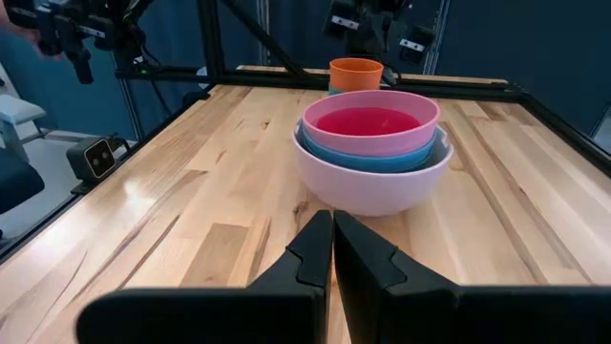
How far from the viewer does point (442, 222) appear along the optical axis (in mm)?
370

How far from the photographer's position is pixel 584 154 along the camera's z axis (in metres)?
0.503

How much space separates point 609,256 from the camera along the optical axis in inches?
12.88

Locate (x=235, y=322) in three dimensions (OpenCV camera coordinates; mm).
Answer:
(-8, 17, 34)

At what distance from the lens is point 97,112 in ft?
6.530

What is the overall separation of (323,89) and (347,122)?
15.05 inches

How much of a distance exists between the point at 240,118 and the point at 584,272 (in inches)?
21.63

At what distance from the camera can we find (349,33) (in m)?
0.534

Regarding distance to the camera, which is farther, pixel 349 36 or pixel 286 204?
pixel 349 36

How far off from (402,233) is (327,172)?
123mm

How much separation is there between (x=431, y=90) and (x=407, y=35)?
23.9 cm

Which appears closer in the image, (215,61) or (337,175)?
(337,175)

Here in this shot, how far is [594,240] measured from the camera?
34.7cm

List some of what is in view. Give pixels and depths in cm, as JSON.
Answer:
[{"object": "magenta bowl", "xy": [368, 120], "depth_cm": 41.1}, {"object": "blue bowl", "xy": [420, 157], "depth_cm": 31.0}, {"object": "pale bowl", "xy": [370, 186], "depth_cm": 29.4}]

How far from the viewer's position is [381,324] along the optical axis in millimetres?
61

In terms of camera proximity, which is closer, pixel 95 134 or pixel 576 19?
pixel 576 19

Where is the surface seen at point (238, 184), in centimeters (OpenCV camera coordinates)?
(-9.1, 1.8, 42.9)

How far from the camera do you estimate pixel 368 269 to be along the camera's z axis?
6.6 centimetres
